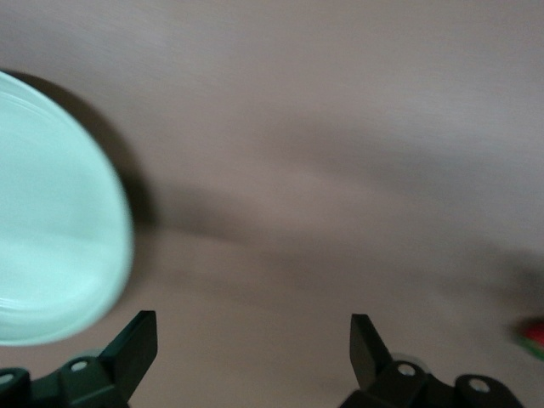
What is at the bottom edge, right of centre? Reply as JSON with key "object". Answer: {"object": "gripper finger"}
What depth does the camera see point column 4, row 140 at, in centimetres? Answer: 21.6
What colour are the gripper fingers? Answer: The gripper fingers are black.
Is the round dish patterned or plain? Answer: Plain, no pattern
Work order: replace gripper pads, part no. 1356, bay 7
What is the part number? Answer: Part no. 1356
